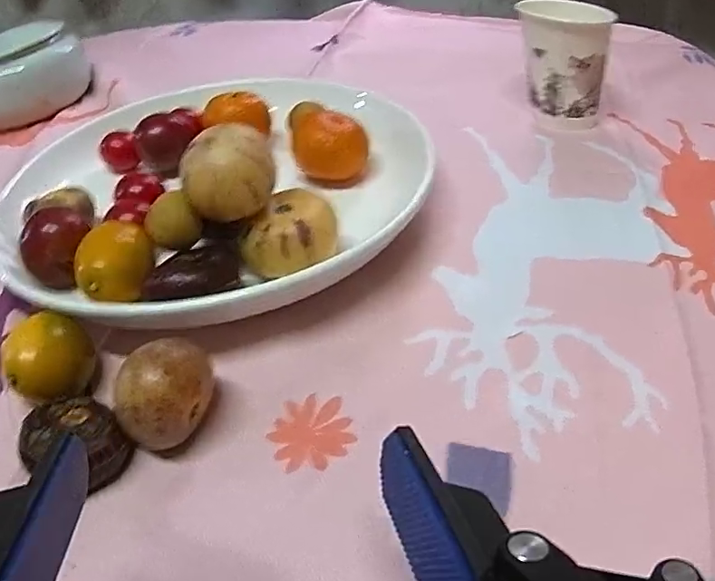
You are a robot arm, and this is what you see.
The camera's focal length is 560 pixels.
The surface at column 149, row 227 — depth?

about 23.6 cm

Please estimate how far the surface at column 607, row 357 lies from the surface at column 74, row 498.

about 20.0 cm

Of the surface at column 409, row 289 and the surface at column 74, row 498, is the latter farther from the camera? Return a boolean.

false

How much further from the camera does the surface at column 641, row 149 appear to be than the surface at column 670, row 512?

about 17.9 cm

